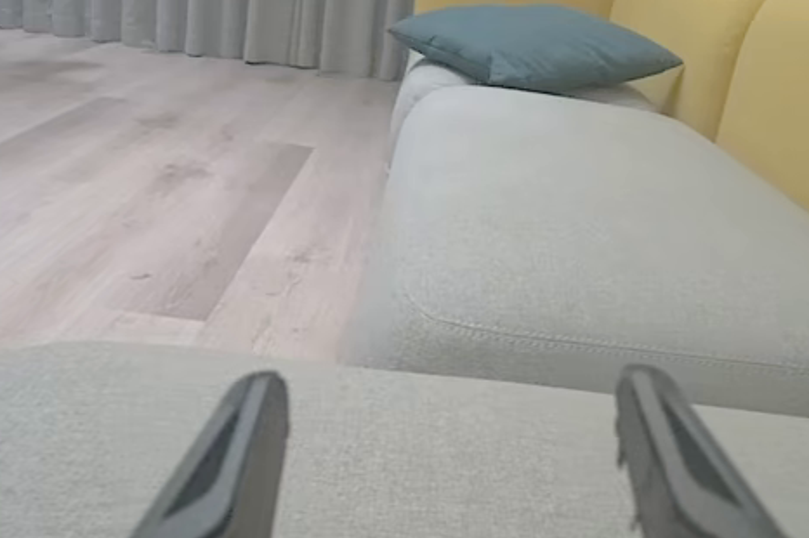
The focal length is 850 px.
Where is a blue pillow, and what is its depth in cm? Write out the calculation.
Position in the image: (542, 47)
Edges: (410, 47), (662, 47)
Span in pixels = 662 − 410 = 252 px
Real span ≈ 54.2 cm
Depth = focal length × real span ÷ span in pixels = 850 × 54.2 ÷ 252 = 182.8 cm
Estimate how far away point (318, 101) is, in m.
3.090
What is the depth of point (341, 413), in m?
0.446
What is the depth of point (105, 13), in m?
3.608
